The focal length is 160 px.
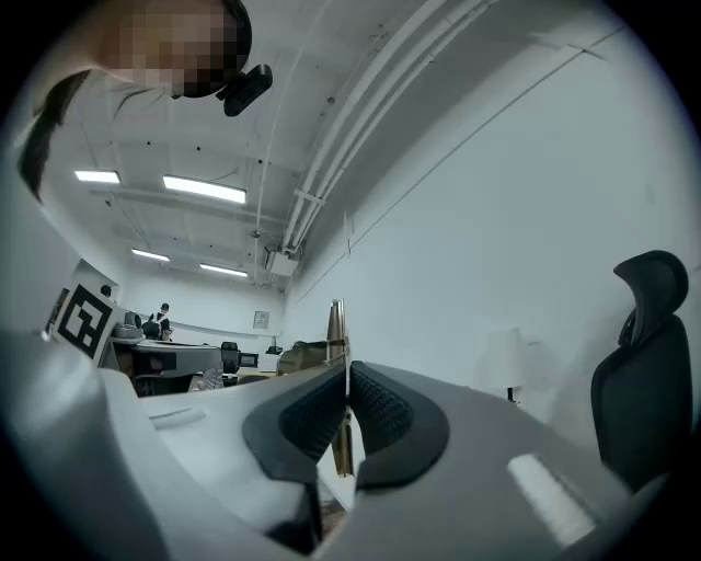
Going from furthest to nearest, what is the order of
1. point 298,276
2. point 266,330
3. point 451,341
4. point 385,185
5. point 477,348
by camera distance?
point 266,330 → point 298,276 → point 385,185 → point 451,341 → point 477,348

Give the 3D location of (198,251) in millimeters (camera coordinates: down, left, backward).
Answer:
(-825, 4349, -3754)

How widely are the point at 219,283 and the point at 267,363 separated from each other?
419.8cm

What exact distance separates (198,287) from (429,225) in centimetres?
652.9

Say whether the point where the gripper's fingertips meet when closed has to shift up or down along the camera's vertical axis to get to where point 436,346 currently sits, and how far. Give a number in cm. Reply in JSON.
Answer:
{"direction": "down", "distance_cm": 28.5}

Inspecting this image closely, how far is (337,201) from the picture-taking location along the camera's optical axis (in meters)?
2.480

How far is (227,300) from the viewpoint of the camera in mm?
4816

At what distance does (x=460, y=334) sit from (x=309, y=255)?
3178mm

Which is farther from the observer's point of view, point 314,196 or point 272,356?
point 272,356

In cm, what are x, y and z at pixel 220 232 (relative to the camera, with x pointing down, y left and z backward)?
(-113.8, 311.6, -331.9)

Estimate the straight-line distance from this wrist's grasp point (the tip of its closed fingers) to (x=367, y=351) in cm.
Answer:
125.1

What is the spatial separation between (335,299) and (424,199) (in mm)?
1350

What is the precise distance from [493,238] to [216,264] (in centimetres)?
610.2

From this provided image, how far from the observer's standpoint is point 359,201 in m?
1.881

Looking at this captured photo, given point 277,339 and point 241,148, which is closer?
point 241,148

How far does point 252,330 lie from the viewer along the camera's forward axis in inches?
198.23

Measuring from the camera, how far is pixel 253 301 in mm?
5283

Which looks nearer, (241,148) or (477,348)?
(477,348)

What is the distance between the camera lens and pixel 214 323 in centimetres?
440.9

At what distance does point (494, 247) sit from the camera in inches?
22.99

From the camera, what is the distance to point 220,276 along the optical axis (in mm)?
4849

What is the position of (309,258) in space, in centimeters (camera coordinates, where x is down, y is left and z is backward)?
(-46.4, 86.3, -340.2)

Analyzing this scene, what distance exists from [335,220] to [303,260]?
171.2 cm

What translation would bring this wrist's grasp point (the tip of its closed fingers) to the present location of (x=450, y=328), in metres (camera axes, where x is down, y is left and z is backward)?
(0.177, -0.486, -0.605)

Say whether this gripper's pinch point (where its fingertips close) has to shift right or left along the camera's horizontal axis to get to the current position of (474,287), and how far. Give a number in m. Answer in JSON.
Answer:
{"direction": "right", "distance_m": 0.562}

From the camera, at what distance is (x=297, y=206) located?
2.000m

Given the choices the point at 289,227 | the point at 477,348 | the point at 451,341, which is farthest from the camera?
the point at 289,227
